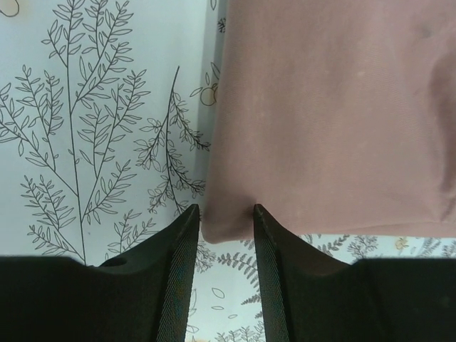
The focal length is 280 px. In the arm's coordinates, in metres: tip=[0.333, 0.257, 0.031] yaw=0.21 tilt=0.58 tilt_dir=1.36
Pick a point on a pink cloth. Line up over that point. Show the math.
Pink cloth: pixel (335, 133)
Spot straight below the gripper: (222, 204)
Offset right in the picture ≈ 0.063 m
Offset up in the picture ≈ 0.038 m
Picture right, in the arm's axes = (cos(yaw), sin(yaw)) = (cos(0.21), sin(0.21)) = (0.978, 0.208)
Picture up, in the arm's axes = (-sin(yaw), cos(yaw)) = (-0.208, 0.978)
Move = offset right × picture right + offset up × picture up = 0.063 × (0.978, 0.208) + 0.038 × (-0.208, 0.978) = (0.054, 0.050) m
Goal = tip + move = (0.333, 0.257) + (0.054, 0.050) = (0.387, 0.307) m
Length of the move = √(0.054² + 0.050²) = 0.074 m
Lined up before the move (within 0.02 m)? 0.074 ≥ 0.02, so no
